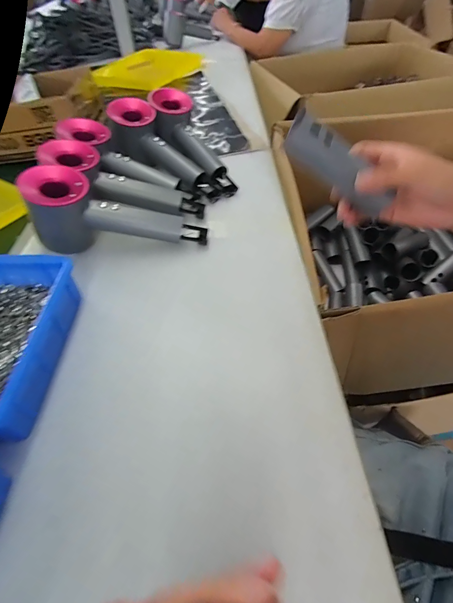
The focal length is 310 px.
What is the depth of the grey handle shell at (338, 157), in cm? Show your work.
Edges: (290, 126), (389, 205)
Physical span ≈ 12.6 cm
Apparent span = √((389 - 290)² + (205 - 126)²) = 127 px
Depth = focal length · physical span / apparent span = 310 · 12.6 / 127 = 30.8 cm
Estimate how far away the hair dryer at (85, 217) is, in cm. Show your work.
Edges: (31, 169), (204, 245)
Physical span ≈ 26.3 cm
Apparent span = √((204 - 31)² + (245 - 169)²) = 189 px
Depth = focal length · physical span / apparent span = 310 · 26.3 / 189 = 43.1 cm
